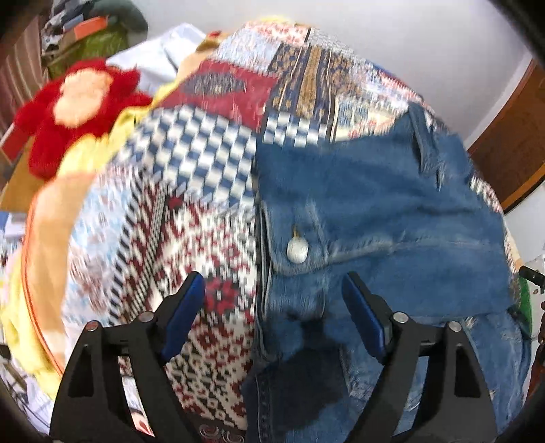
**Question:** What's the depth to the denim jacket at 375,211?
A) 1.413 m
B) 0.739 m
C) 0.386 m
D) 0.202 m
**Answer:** D

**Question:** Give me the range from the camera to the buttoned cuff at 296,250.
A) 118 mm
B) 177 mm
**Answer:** B

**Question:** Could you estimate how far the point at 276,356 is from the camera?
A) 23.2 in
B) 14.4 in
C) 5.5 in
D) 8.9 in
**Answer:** C

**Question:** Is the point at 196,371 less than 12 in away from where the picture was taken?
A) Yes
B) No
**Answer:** A

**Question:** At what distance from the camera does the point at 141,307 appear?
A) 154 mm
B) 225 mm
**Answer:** A

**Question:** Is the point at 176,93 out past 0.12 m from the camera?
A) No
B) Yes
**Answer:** B

